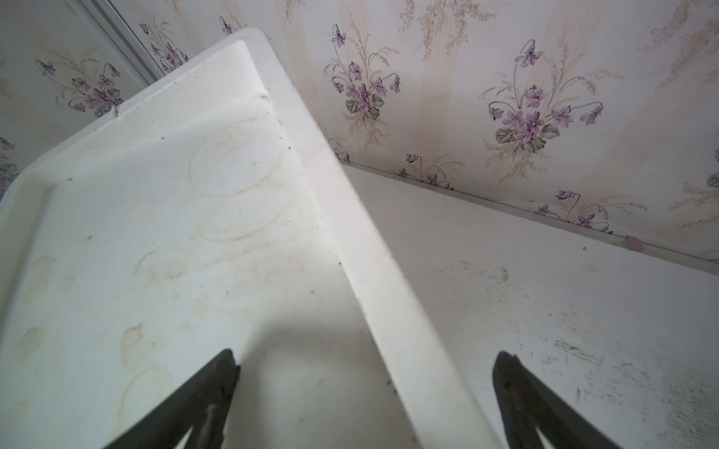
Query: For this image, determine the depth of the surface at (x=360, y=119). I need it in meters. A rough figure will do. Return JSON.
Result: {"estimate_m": 0.43}
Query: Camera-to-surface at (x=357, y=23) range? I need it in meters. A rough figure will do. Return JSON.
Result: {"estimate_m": 0.32}
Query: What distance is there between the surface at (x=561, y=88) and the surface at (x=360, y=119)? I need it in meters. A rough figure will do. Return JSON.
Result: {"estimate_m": 0.27}
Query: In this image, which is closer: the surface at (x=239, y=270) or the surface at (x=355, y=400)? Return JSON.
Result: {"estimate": "surface at (x=355, y=400)"}
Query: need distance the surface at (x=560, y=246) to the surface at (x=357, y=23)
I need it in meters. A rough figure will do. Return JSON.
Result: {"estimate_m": 0.39}
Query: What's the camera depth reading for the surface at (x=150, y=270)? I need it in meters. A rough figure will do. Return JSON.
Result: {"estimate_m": 0.13}
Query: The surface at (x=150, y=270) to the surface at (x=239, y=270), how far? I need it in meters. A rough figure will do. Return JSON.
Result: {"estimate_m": 0.05}
